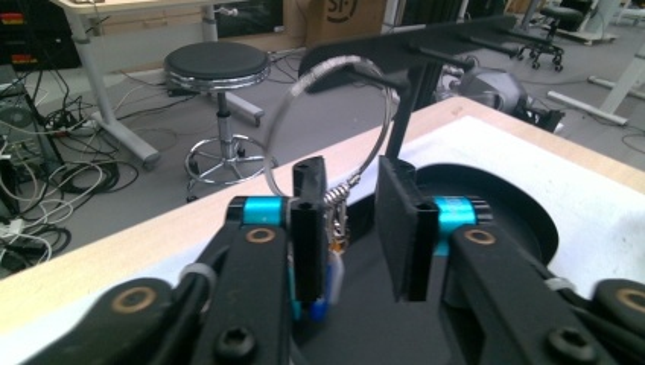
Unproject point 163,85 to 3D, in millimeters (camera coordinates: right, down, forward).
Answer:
(-943, -573, 1947)

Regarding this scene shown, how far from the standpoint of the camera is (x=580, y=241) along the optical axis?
1.137 feet

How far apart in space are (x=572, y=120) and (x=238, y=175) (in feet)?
6.937

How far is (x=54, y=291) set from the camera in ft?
0.842

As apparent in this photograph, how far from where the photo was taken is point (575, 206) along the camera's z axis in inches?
15.45

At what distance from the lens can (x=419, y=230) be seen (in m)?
0.080

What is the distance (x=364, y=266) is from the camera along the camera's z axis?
0.297 metres

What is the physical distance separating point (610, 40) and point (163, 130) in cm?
480.6

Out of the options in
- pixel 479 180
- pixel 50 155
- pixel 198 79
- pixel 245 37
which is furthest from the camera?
pixel 245 37

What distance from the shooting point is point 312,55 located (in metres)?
0.155

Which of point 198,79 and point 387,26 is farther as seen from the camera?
point 387,26

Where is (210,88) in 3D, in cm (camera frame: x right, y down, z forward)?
(-31.2, -26.1, 91.8)

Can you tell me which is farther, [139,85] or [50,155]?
[139,85]

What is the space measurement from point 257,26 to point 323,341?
258.6 centimetres

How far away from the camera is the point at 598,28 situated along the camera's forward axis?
3.633m

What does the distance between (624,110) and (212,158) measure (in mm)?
2731

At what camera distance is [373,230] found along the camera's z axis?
0.332 meters
